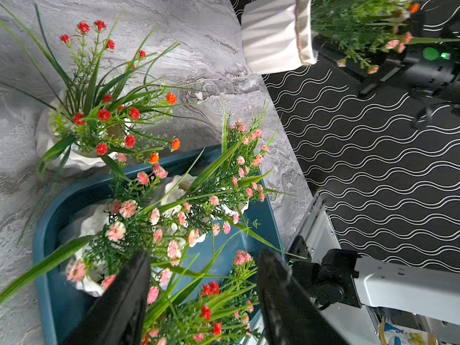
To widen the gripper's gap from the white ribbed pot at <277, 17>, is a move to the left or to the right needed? Left
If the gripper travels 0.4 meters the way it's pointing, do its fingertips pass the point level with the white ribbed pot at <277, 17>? Yes
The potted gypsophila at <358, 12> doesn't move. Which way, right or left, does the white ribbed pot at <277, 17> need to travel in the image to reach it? Right
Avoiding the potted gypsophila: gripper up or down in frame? Down
